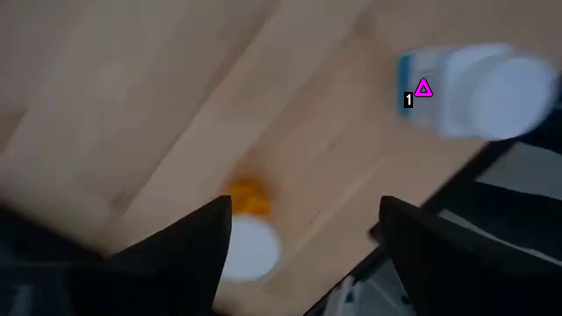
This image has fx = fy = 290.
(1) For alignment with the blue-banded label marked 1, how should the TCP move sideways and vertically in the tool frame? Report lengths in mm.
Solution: 76 mm to the right; 38 mm up
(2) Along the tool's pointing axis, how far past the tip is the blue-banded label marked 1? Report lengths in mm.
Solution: roughly 82 mm
